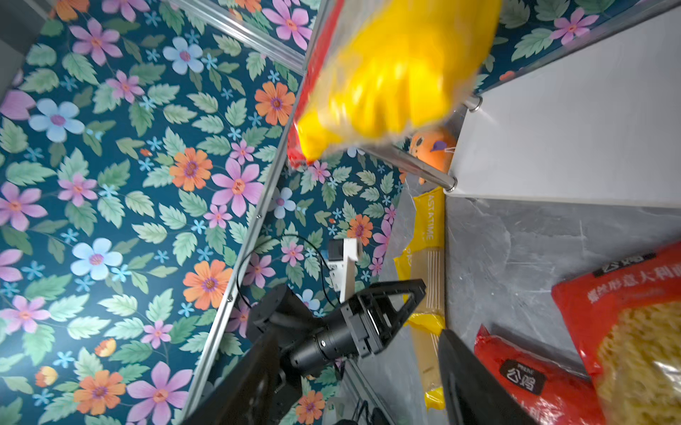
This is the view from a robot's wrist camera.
Input: At what distance from the camera does pixel <505, 338> appear, in centimeters?
Output: approx. 35.6 cm
Input: Tell me how far into the scene pixel <252, 292> sits, measured from the camera. (Unit: centimeters)
Output: approx. 67.1 cm
Input: Estimate the real-world distance between pixel <210, 84> and pixel <473, 381>. (Unit: centimeters)
Output: approx. 79.7 cm
Input: Does the camera see pixel <210, 84> from a shorter distance than pixel <473, 381>? True or false?
Output: false
Input: Tell me the distance between the camera and pixel <333, 335>. (Unit: centimeters)
Output: approx. 31.0 cm
Input: Which one is less deep in the scene, pixel <175, 255> or pixel <521, 327>?
Output: pixel <521, 327>
